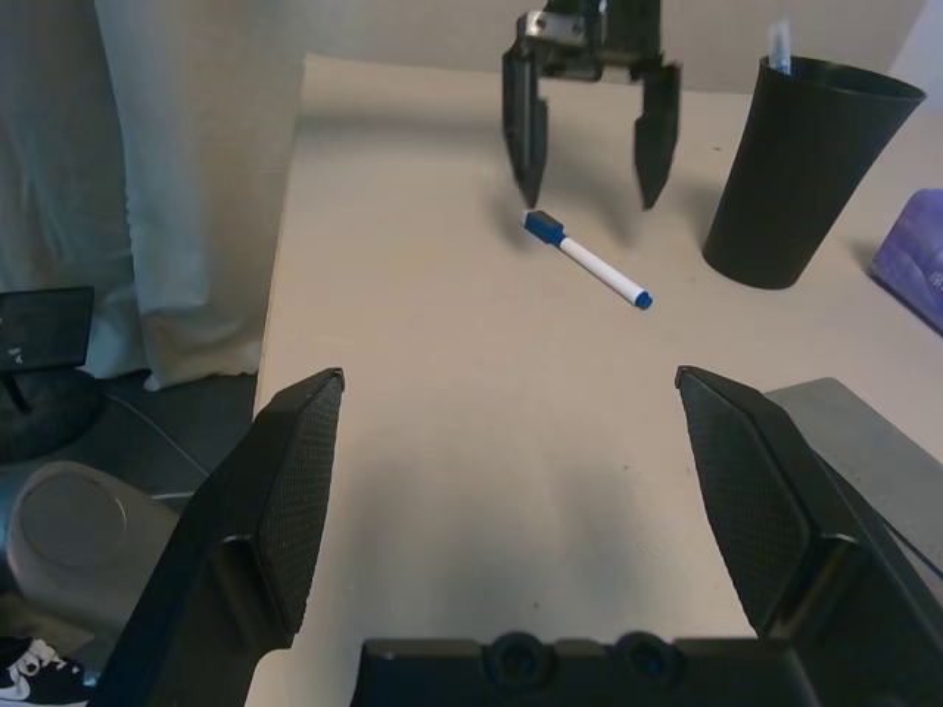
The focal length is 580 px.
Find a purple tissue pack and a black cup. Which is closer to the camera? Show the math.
Purple tissue pack: at (908, 261), depth ≈ 35.2 cm
Black cup: at (819, 124), depth ≈ 28.8 cm
Compare the depths: 28.8 < 35.2
Answer: black cup
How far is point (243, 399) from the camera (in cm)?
111.0
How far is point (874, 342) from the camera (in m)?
0.327
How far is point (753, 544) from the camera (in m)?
0.093
